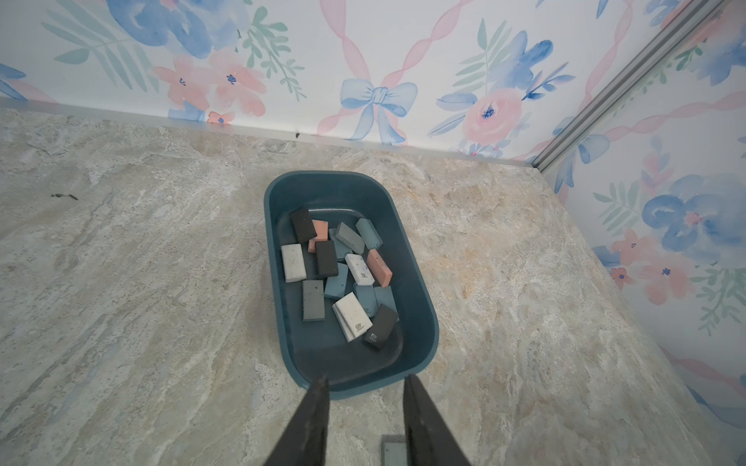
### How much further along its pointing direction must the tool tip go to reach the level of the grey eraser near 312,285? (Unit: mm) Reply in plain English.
The forward distance from the fingertips along the gripper's axis to the grey eraser near 312,285 is 193 mm.

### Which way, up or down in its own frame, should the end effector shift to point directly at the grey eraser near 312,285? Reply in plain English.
For pointing at the grey eraser near 312,285, the required vertical shift in gripper coordinates is down.

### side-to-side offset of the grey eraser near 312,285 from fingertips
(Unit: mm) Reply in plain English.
The TCP must translate sideways to align with the grey eraser near 312,285, by 67 mm left.

